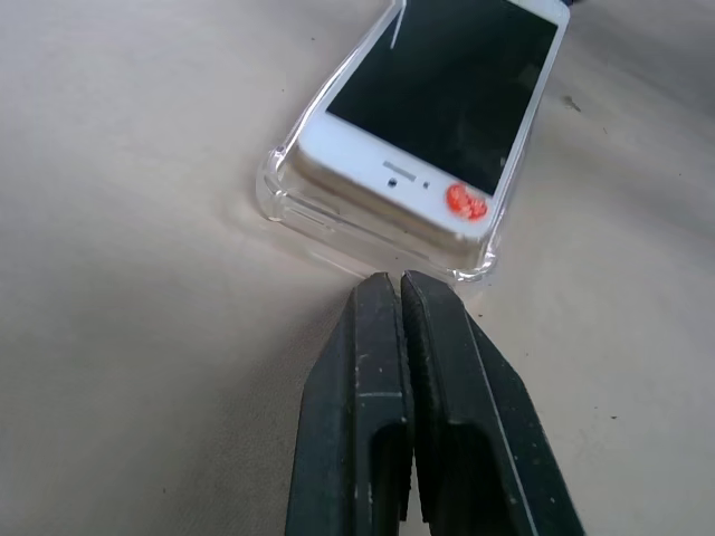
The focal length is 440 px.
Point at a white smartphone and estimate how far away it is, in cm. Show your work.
Pixel: (416, 131)
Endpoints: (343, 65), (529, 130)
Size in the image = √((529 - 343)² + (130 - 65)²) = 197 px
Actual size ≈ 5.7 cm
Distance from the camera = focal length × actual size / size in the image = 440 × 5.7 / 197 = 12.7 cm
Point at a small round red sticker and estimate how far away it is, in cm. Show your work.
Pixel: (467, 206)
Endpoints: (447, 190), (483, 216)
Size in the image = √((483 - 447)² + (216 - 190)²) = 44 px
Actual size ≈ 1.1 cm
Distance from the camera = focal length × actual size / size in the image = 440 × 1.1 / 44 = 11.0 cm
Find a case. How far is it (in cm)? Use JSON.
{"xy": [351, 237], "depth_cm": 10.9}
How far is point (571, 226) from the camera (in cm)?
13.0
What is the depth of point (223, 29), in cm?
13.2
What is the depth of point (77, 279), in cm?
9.1
